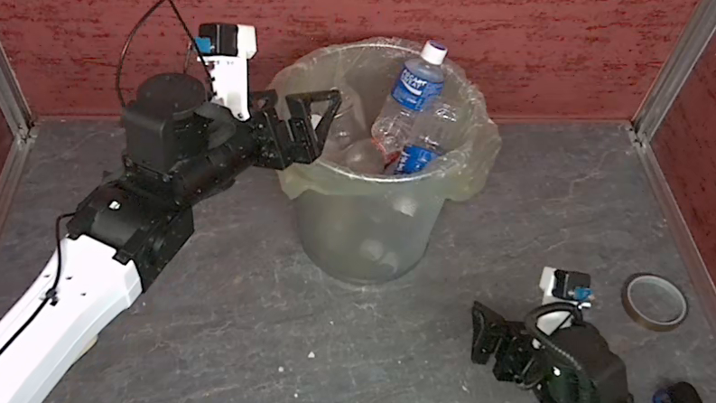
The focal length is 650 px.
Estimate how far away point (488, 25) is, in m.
1.093
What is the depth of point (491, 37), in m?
1.114
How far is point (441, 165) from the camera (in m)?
0.802
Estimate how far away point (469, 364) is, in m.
0.939
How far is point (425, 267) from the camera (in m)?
1.042
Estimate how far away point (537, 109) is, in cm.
125.3
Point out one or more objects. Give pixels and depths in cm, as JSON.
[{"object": "tape roll", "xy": [655, 301], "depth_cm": 100.3}]
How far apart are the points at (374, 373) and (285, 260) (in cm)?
22.8
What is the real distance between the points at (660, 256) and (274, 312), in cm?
63.2
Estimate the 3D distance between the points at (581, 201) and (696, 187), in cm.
19.3
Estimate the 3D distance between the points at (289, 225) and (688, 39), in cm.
73.5
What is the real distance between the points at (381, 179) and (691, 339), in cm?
56.2
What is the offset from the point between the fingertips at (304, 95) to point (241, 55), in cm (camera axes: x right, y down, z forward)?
-6.0, -2.6, -8.8
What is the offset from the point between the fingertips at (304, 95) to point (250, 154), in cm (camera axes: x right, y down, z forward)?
-5.2, 6.7, -7.9
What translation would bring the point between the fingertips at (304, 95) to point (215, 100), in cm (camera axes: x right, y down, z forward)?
-8.5, 1.7, -8.7
